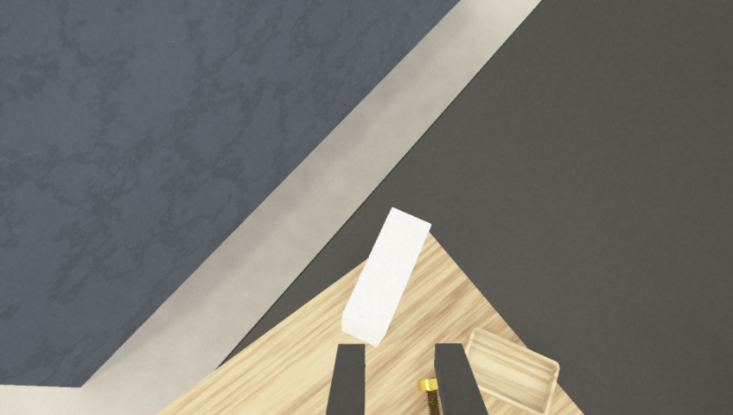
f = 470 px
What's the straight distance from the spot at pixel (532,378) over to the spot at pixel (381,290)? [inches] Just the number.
7
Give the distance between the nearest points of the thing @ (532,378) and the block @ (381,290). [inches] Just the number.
3
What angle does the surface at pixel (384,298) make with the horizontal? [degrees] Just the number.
0
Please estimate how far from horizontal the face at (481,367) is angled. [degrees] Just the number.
0
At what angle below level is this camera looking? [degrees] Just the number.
68
